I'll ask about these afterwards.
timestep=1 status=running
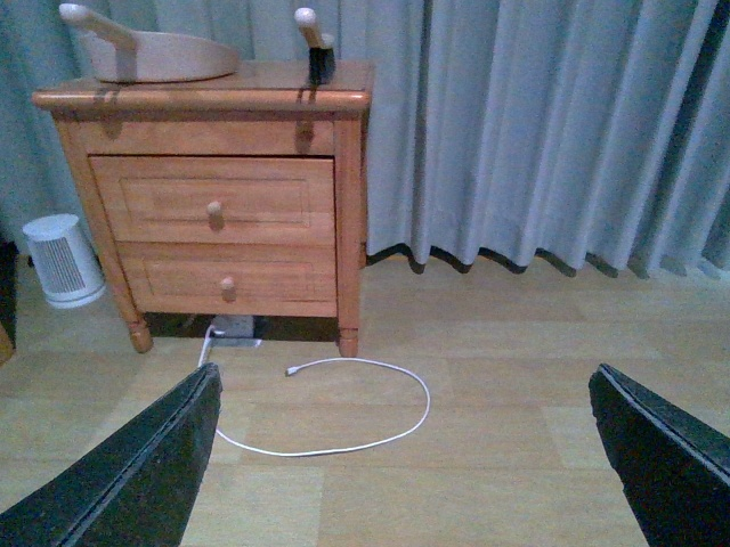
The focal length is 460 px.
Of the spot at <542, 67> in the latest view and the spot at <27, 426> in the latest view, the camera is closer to the spot at <27, 426> in the latest view.
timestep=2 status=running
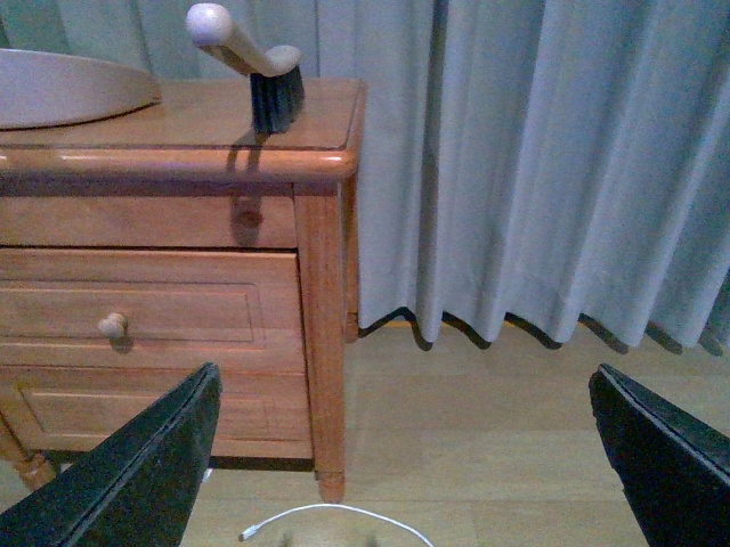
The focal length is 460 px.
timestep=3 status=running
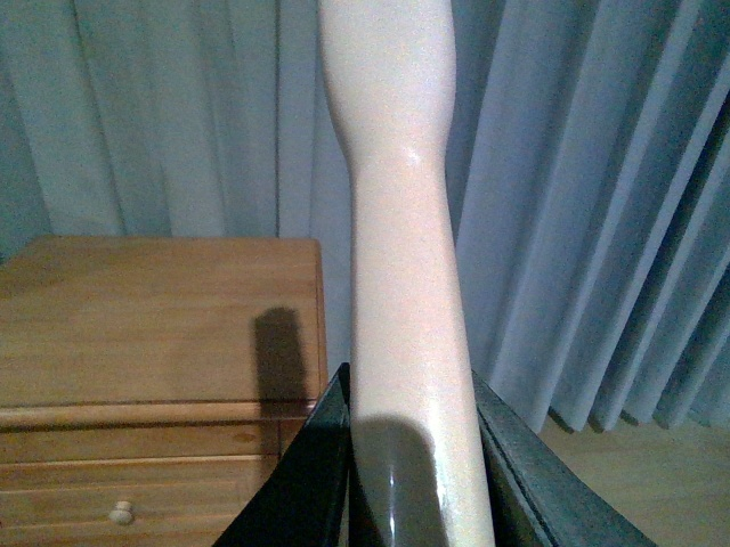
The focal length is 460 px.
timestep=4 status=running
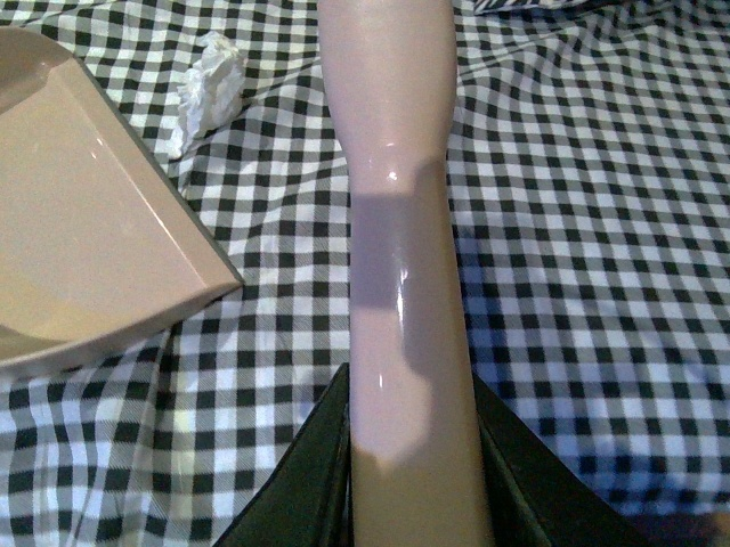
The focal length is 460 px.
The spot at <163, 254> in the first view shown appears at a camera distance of 78 cm.
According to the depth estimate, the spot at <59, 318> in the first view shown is 101 cm from the camera.
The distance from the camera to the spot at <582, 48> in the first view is 86 cm.
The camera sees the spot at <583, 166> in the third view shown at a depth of 78 cm.
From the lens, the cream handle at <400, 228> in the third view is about 9 cm away.
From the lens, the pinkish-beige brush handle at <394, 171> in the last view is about 10 cm away.
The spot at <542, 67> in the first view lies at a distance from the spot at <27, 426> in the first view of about 114 cm.
